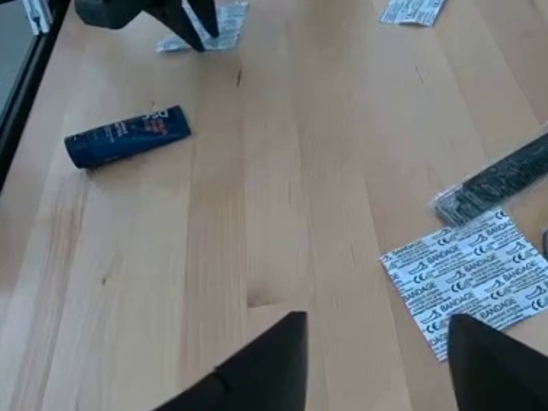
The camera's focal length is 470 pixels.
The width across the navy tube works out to 3.1 cm.
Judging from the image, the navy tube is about 10.3 cm long.
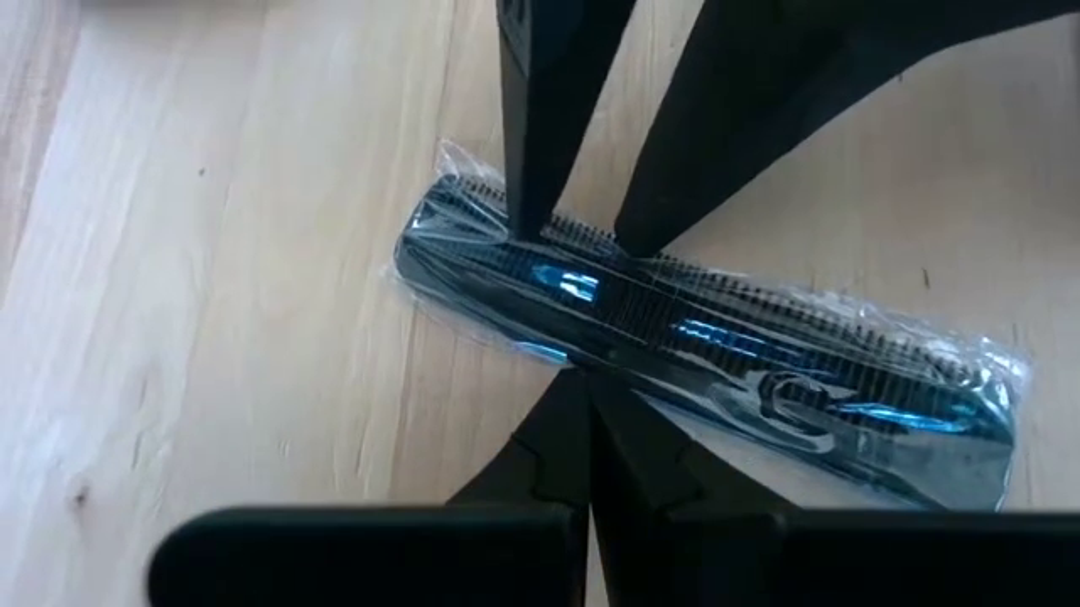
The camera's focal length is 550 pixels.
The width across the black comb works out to 2.9 cm.
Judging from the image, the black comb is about 12.8 cm long.
